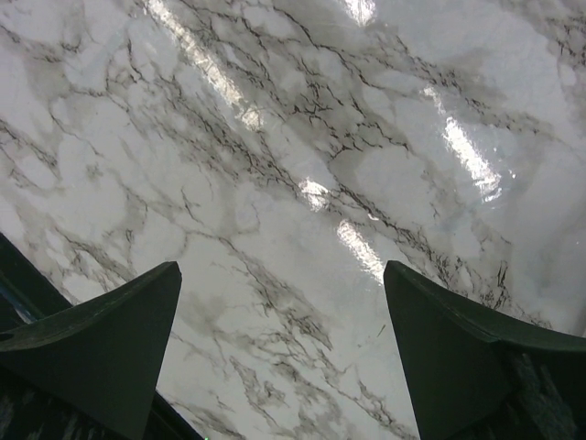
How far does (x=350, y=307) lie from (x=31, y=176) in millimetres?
303

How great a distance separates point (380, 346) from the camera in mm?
299

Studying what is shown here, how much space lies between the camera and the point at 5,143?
0.311m

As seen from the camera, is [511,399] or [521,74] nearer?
[511,399]

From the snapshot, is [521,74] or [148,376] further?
[521,74]

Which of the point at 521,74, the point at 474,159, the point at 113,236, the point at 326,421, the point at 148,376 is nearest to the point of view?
the point at 148,376

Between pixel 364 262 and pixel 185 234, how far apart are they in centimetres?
15.0

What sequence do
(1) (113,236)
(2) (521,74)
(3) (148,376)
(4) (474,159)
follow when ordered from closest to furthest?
(3) (148,376)
(2) (521,74)
(4) (474,159)
(1) (113,236)

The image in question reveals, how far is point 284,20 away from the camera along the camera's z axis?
0.224 m

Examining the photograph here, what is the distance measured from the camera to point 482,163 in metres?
0.229

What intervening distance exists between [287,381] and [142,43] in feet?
1.008

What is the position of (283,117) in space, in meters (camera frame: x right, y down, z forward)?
(-0.008, -0.072, 0.247)

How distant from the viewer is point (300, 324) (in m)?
0.310

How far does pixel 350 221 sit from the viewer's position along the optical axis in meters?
0.264

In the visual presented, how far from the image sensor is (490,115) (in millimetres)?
218

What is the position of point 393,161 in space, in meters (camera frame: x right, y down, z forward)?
(0.066, -0.040, 0.241)

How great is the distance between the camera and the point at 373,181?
0.250m

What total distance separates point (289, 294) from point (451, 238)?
13.4 centimetres

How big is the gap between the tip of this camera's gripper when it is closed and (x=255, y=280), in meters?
0.160

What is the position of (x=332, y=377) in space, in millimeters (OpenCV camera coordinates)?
(34, 140, 324)

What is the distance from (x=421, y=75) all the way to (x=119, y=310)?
8.18 inches

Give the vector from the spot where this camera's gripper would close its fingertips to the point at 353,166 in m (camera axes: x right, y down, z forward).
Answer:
(0.046, -0.058, 0.100)

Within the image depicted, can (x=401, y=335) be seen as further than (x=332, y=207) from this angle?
No

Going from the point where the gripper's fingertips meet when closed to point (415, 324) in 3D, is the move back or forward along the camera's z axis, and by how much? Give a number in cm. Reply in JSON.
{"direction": "back", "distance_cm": 3.6}

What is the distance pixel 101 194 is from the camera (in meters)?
0.308

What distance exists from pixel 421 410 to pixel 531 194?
0.594ft

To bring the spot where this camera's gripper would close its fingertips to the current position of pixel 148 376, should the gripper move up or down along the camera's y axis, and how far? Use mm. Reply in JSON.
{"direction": "down", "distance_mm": 31}
